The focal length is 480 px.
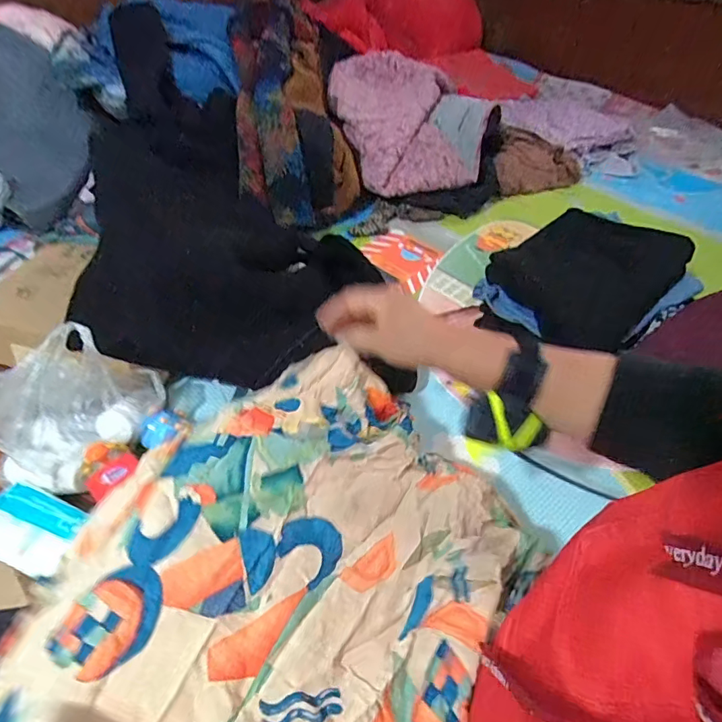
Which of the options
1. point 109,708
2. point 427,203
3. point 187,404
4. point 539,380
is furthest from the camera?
point 427,203

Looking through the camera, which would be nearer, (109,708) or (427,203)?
(109,708)

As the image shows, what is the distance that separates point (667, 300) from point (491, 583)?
0.599m

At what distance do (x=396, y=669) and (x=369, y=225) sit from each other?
969 millimetres

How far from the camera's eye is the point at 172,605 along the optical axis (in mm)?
353

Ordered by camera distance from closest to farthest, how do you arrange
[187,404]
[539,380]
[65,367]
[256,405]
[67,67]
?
[539,380] → [256,405] → [65,367] → [187,404] → [67,67]

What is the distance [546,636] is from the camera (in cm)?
29.3

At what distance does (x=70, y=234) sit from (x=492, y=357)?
3.128 ft

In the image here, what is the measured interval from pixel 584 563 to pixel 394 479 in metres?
0.230

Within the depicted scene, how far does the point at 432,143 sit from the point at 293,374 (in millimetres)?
827

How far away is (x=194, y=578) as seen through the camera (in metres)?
0.366

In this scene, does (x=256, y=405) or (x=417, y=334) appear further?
(x=256, y=405)

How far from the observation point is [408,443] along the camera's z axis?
0.560 metres

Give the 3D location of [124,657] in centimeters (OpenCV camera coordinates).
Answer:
(-16.6, 21.0, 33.4)

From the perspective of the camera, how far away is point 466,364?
421mm

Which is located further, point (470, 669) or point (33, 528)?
point (33, 528)

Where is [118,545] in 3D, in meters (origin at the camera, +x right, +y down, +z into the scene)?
(-0.197, 0.152, 0.394)

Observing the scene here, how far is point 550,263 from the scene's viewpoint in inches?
34.45

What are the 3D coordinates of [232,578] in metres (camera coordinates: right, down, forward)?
(-0.099, 0.171, 0.370)

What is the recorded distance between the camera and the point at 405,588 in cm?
40.3

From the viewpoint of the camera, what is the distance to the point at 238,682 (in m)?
0.328

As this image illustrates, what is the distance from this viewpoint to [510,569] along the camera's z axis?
447mm

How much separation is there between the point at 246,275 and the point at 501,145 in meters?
0.742
